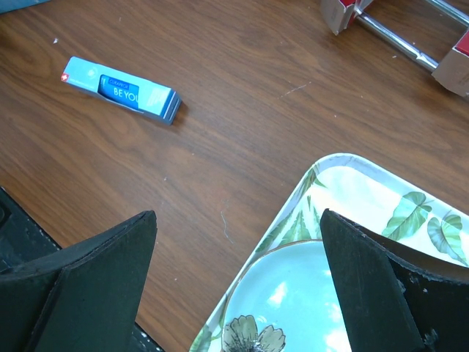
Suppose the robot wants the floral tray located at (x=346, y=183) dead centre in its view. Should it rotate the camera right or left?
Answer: right
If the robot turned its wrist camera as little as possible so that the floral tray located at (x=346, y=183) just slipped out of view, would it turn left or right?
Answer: left
